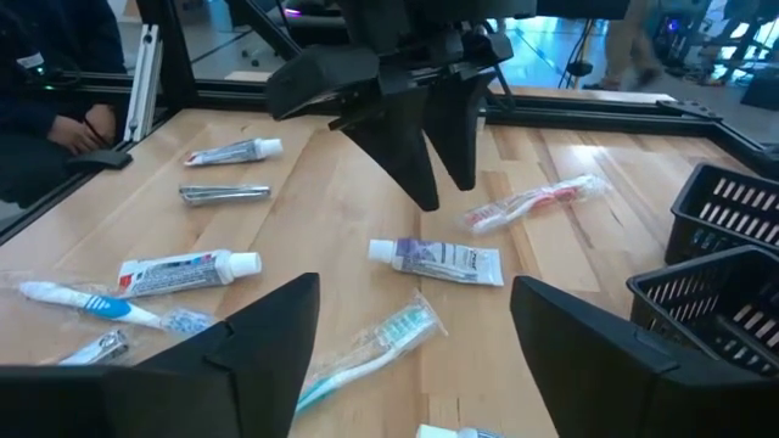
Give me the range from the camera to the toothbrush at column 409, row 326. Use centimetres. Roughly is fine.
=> approximately 24cm
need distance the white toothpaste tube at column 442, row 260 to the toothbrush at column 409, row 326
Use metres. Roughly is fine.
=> approximately 0.07m
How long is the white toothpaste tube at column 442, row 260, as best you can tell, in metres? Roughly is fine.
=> approximately 0.10m
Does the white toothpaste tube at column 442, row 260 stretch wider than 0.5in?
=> yes
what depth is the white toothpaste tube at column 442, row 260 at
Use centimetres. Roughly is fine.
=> approximately 29cm
